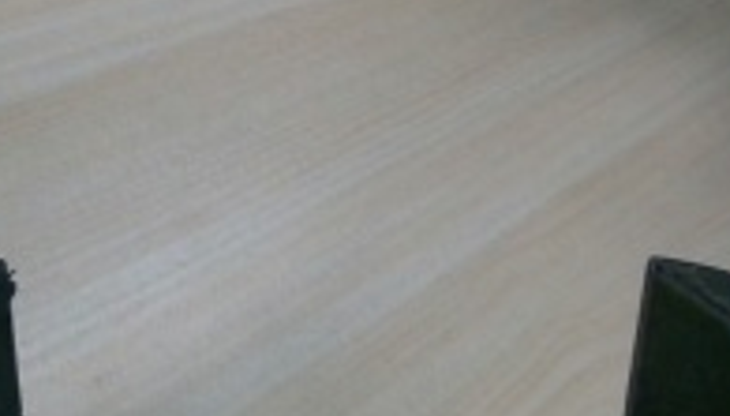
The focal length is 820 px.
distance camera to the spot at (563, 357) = 19 centimeters
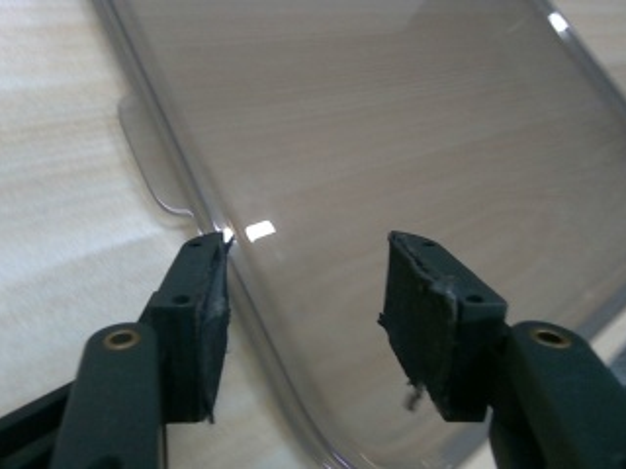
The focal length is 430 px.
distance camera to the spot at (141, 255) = 14 centimeters
